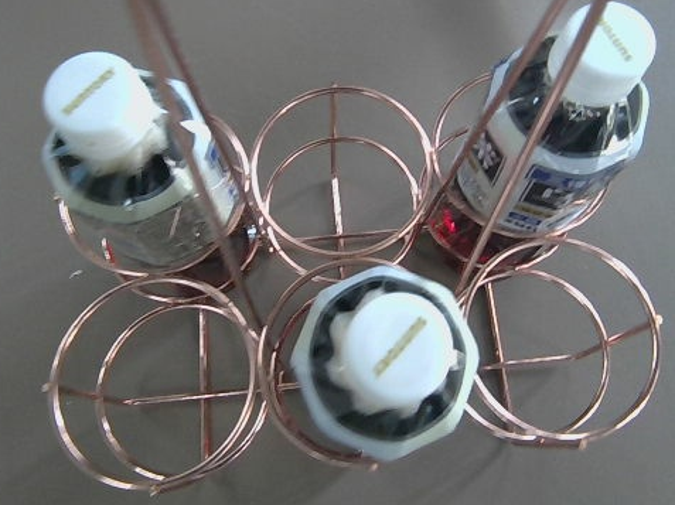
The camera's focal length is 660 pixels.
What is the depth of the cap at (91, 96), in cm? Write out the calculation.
Physical size ≈ 3.9 cm
Edges: (65, 61), (131, 147)
Size in pixels = √((131 - 65)² + (147 - 61)²) = 108 px
Depth = focal length × physical size / size in pixels = 660 × 3.9 / 108 = 23.8 cm
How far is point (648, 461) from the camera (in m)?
0.383
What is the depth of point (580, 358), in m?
0.403
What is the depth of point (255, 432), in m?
0.385
